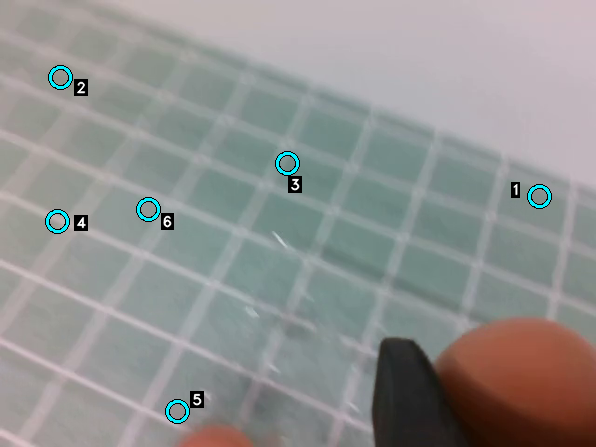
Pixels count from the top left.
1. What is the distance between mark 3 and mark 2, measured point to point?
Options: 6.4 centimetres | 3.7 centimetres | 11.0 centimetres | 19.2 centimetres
19.2 centimetres
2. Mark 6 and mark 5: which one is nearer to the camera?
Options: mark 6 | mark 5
mark 5
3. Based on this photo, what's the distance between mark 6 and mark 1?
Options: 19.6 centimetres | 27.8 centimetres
27.8 centimetres
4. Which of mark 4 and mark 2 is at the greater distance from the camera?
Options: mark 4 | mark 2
mark 2
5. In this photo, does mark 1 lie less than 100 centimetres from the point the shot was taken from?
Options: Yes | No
Yes
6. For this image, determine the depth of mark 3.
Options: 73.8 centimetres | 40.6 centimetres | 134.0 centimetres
40.6 centimetres
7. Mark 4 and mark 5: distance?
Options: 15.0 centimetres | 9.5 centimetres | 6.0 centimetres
15.0 centimetres
